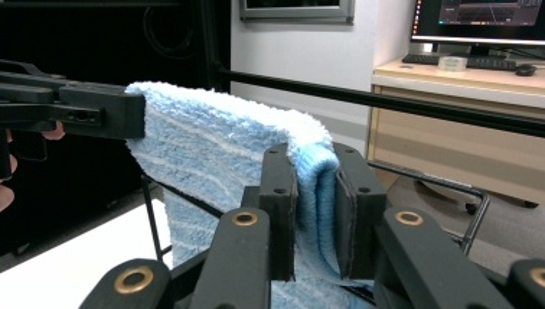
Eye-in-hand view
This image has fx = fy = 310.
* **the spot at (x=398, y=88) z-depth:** 125 centimetres
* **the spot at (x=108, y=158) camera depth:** 152 centimetres
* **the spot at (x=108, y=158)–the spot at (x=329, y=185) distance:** 164 centimetres
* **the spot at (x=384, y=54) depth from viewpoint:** 134 centimetres
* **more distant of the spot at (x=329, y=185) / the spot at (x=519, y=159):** The spot at (x=519, y=159)
